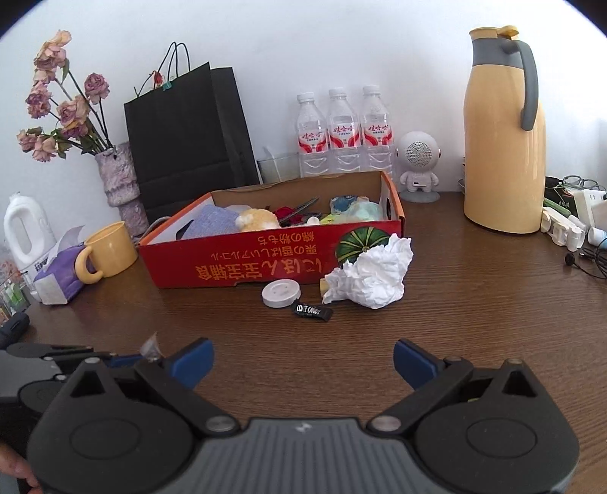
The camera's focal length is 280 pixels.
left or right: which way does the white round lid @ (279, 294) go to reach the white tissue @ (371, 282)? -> right
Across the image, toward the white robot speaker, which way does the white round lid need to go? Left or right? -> right
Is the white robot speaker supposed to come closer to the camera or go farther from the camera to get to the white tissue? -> closer
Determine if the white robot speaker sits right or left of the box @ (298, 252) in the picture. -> right
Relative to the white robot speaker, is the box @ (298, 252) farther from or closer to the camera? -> closer
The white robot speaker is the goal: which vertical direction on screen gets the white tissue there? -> up
